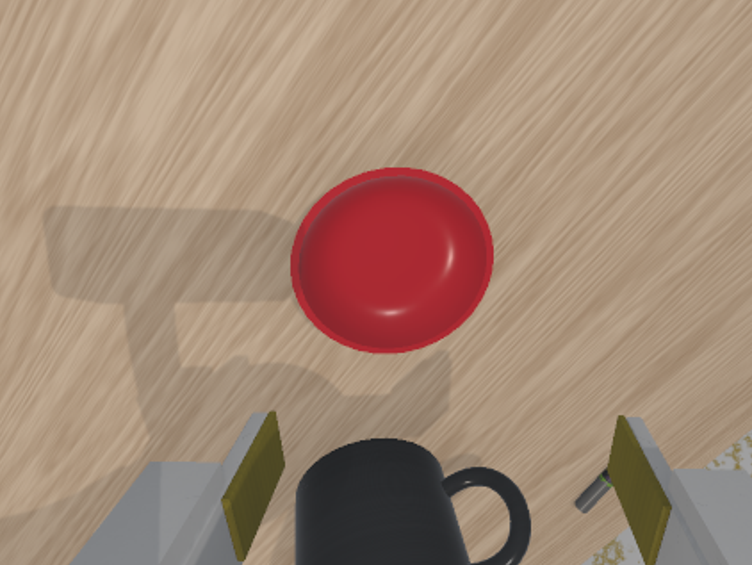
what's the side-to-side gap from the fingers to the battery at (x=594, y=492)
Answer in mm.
98 mm right to line up with the battery at (x=594, y=492).
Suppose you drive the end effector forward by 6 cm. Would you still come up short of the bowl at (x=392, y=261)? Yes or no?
yes
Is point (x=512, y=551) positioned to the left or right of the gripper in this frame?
My answer: right.
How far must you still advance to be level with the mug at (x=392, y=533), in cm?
Roughly 5.2 cm.
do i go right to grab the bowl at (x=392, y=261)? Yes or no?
no
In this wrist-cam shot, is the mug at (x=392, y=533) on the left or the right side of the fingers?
Left, that's it.
